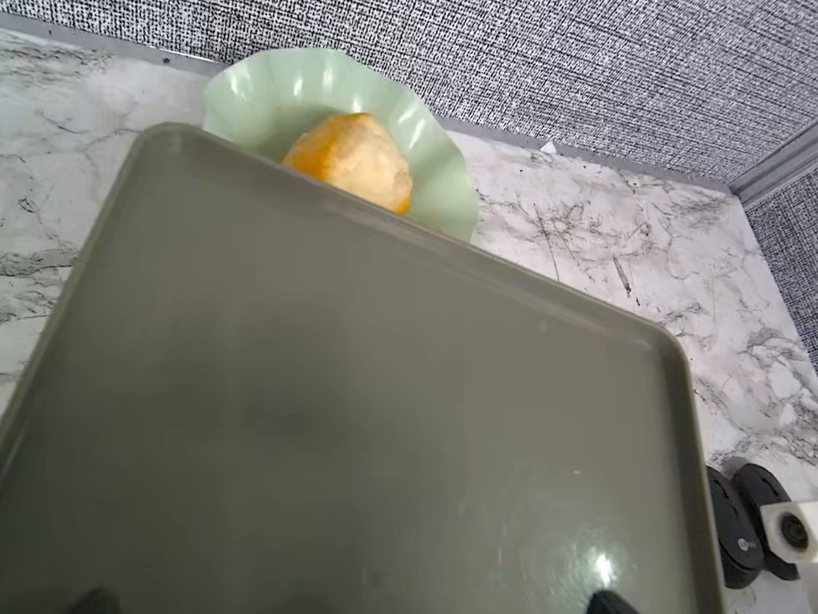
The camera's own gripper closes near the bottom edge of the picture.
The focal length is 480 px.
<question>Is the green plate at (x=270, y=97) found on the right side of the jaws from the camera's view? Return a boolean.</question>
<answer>False</answer>
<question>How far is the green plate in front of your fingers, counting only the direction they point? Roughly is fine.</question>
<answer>About 353mm.</answer>
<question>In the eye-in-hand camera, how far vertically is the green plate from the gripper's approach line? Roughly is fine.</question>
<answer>Target offset 73mm up.</answer>
